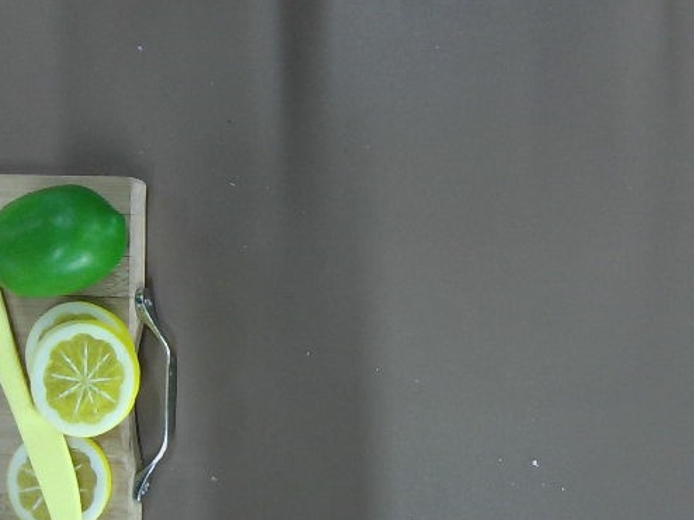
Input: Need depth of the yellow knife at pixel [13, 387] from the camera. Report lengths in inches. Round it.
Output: ~14 in
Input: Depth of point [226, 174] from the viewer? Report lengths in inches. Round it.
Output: ~14 in
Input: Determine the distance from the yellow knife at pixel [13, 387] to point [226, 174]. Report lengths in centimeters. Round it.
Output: ~16 cm
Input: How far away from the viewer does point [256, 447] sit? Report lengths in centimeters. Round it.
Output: ~36 cm
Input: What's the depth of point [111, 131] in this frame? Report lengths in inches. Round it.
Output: ~15 in
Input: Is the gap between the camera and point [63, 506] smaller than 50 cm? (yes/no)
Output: Yes
